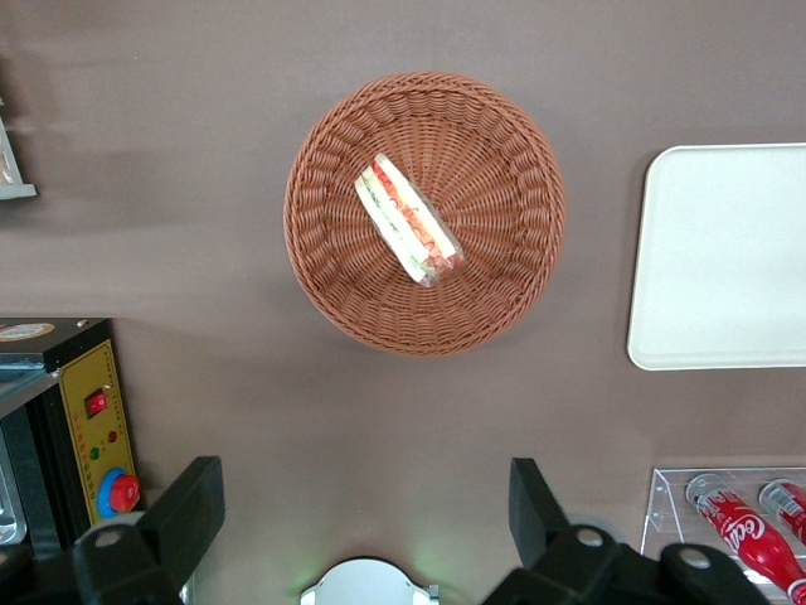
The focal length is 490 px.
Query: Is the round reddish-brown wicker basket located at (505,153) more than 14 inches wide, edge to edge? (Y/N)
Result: N.
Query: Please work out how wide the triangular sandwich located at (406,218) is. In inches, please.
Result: About 2.2 inches.
